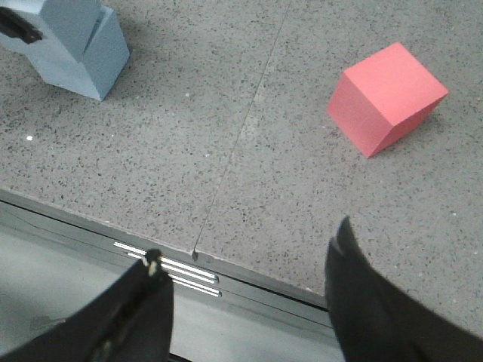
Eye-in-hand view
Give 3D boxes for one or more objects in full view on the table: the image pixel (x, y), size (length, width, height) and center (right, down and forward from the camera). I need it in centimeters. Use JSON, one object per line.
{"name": "pink cube", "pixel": [376, 101], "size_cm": [6.4, 6.2, 6.0], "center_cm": [12.2, -6.6, 32.6]}
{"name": "light blue box", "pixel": [106, 53], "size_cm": [8.1, 4.4, 6.0], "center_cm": [-13.8, -10.3, 33.1]}

